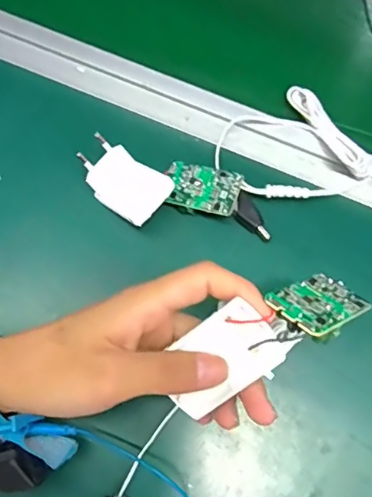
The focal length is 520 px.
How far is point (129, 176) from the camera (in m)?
0.348
